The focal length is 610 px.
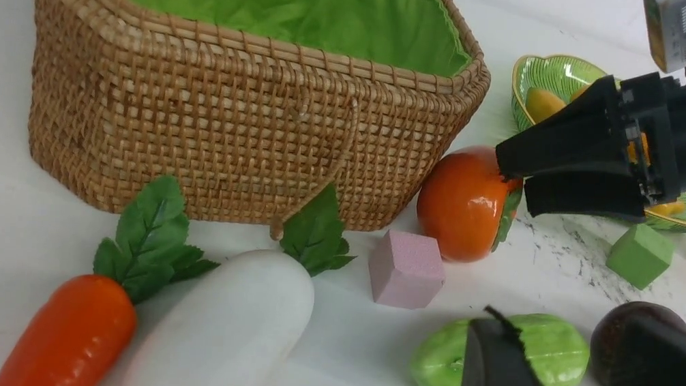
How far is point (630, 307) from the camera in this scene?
1.316 feet

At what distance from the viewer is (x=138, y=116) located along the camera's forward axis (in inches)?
12.28

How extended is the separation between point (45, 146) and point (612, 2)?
0.73m

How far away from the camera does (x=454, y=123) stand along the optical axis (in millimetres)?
376

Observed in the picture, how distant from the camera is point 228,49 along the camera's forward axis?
11.95 inches

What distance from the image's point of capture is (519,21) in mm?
807

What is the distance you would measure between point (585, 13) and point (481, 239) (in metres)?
0.55

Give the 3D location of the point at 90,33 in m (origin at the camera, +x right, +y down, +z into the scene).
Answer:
(-0.117, -0.074, 0.286)

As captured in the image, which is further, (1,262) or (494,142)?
(494,142)

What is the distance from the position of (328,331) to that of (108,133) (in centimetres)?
16.5

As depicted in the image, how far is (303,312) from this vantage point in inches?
12.49

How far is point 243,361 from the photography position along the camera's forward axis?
27.6cm

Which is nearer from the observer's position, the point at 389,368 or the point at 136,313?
the point at 136,313

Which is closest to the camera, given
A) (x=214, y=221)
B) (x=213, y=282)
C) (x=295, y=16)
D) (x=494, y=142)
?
(x=213, y=282)

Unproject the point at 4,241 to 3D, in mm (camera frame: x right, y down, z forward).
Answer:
(-176, 25, 317)

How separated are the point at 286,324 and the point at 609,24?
71.4 centimetres

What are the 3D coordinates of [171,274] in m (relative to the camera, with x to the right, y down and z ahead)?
(-0.090, 0.043, 0.319)

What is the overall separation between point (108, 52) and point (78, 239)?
110 mm

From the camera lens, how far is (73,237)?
33.6 cm

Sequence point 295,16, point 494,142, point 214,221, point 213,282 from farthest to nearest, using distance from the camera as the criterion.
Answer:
point 494,142
point 295,16
point 214,221
point 213,282

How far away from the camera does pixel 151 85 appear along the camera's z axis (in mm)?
302

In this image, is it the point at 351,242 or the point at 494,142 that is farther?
the point at 494,142

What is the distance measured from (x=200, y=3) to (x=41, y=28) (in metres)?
0.14
